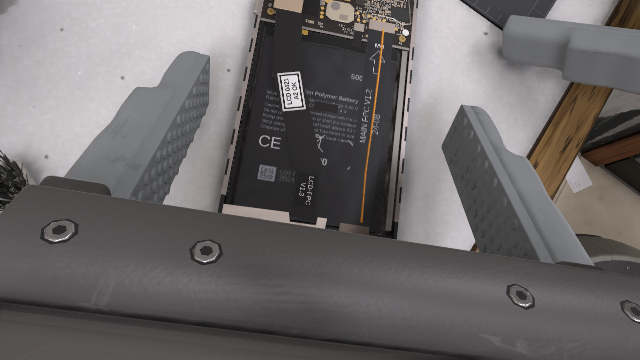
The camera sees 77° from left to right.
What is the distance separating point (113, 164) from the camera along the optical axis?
0.09m

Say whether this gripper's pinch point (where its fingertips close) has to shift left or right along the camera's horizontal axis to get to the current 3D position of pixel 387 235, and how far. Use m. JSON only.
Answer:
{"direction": "right", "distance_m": 0.023}

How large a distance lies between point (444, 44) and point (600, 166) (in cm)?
110.5

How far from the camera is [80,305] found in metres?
0.05

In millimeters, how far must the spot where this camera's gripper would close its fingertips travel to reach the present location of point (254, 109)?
40

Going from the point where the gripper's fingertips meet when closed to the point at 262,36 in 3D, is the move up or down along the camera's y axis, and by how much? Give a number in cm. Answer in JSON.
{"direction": "up", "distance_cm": 3.7}

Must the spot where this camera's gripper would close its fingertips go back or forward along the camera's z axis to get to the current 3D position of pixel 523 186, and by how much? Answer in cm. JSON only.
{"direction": "back", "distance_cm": 3.7}

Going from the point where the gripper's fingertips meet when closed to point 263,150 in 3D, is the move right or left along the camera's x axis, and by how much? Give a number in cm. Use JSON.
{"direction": "left", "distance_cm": 2.9}

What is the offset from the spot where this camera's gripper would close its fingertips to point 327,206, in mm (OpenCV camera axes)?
(-2, 39, 17)

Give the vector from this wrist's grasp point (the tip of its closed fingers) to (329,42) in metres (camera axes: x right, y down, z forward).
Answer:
(-0.001, -0.034, 0.034)

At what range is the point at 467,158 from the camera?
0.14 m

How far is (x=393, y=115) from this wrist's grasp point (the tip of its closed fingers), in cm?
4.5

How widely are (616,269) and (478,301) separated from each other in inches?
33.54

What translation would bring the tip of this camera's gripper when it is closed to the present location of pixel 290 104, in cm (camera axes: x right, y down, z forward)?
(-1.8, -0.4, 2.3)

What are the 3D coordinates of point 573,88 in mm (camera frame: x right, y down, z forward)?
(127, -46, 202)

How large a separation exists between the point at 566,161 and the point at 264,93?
14.5 centimetres

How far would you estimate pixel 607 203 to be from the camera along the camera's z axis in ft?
3.44

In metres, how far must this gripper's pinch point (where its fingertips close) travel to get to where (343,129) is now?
0.03

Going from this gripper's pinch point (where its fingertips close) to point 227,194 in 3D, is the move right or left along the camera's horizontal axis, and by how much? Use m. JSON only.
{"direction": "left", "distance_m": 0.043}

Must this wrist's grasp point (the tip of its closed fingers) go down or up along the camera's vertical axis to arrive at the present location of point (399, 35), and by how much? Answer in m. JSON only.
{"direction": "up", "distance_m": 0.040}
